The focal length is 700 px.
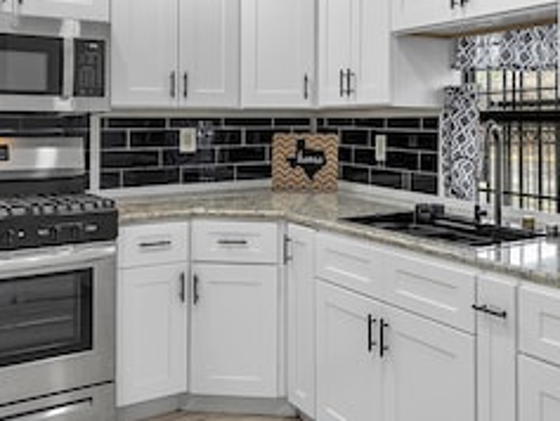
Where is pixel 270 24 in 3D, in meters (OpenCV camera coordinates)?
(-0.04, -0.99, 3.71)

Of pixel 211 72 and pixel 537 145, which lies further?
pixel 211 72

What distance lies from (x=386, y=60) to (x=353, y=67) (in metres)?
0.28

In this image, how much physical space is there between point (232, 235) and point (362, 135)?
3.44 feet

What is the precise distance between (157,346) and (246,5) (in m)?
1.75

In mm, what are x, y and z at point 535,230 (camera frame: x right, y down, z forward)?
(993, 80, 2653)

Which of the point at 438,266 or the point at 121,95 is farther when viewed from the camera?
the point at 121,95

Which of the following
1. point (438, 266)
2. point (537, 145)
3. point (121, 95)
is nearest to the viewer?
point (438, 266)

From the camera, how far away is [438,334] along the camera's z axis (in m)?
2.35

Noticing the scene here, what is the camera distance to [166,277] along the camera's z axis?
11.2 feet

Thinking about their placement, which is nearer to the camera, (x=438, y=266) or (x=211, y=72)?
(x=438, y=266)

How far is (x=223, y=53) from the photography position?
3.74 m

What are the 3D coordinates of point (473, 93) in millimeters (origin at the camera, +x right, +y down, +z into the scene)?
(909, -546, 3166)

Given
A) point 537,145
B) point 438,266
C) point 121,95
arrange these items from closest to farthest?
point 438,266 → point 537,145 → point 121,95

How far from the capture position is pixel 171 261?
3405 millimetres

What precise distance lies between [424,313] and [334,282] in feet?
1.98

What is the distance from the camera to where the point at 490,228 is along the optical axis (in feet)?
8.96

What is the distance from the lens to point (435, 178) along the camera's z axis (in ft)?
11.3

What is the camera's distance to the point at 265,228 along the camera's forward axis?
131 inches

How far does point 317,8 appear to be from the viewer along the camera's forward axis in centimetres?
363

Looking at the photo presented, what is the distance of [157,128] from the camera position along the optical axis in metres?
3.99

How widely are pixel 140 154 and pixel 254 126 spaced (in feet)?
2.27

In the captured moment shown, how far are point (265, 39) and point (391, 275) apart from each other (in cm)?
169
